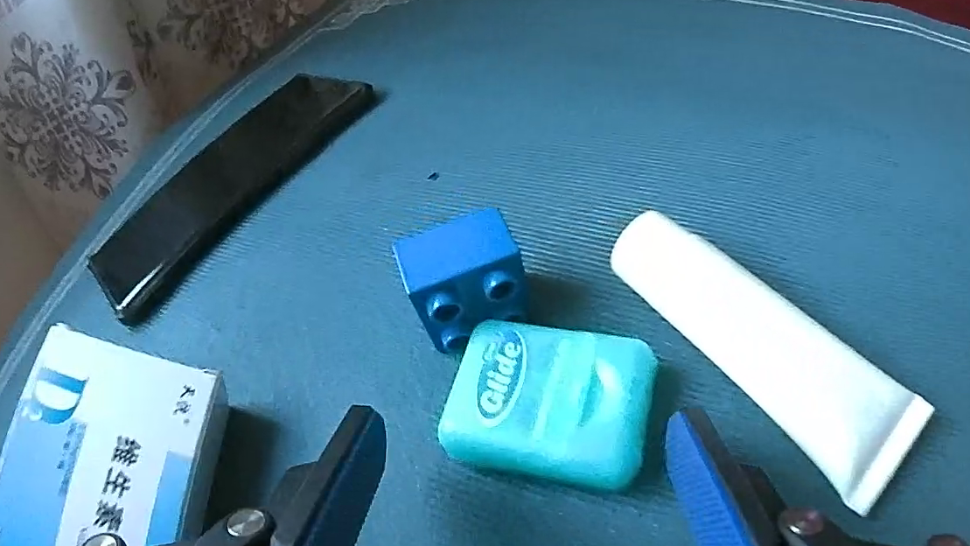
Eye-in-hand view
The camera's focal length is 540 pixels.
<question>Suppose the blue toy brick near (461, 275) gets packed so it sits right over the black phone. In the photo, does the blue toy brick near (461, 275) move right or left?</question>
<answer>left</answer>
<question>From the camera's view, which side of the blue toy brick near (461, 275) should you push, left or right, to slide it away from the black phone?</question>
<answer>left</answer>
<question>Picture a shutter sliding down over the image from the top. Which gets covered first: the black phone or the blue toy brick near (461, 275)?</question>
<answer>the black phone</answer>
